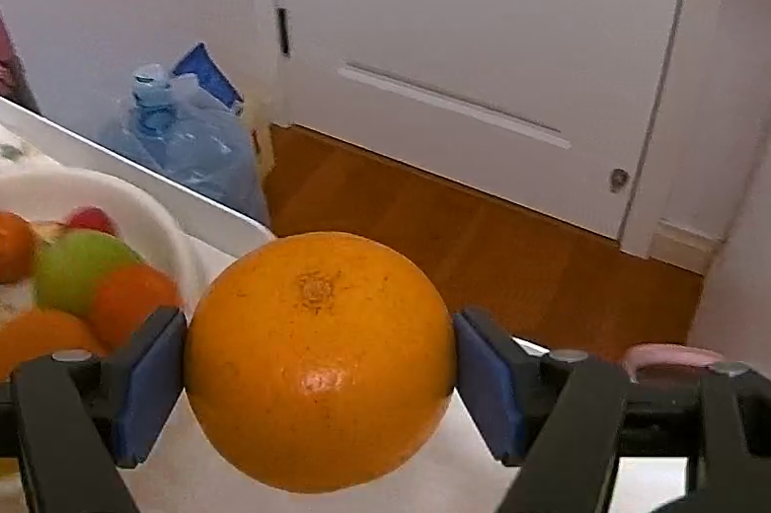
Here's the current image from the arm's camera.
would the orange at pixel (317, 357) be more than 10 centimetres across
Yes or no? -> No
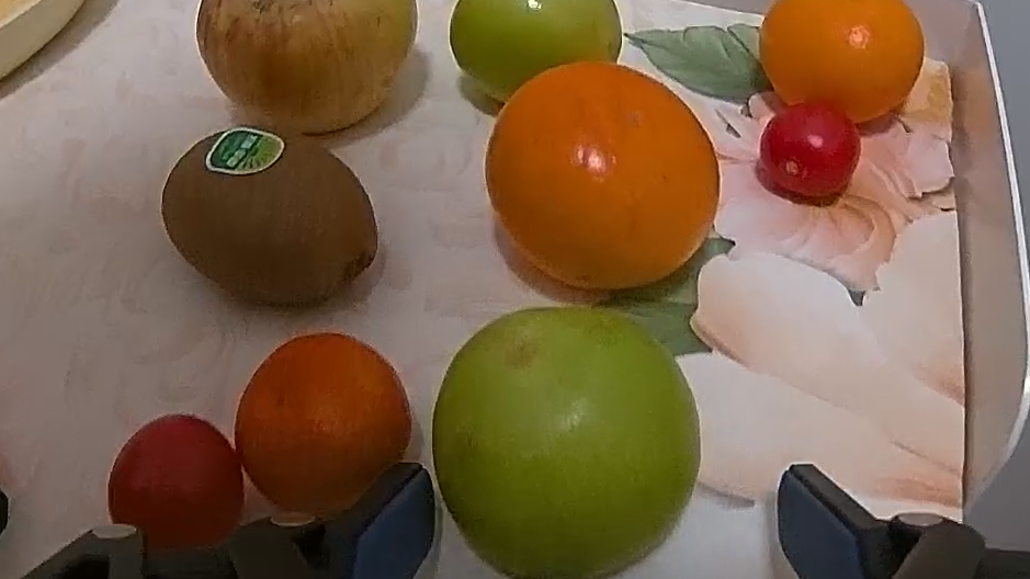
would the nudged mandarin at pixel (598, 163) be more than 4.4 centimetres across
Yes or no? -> Yes
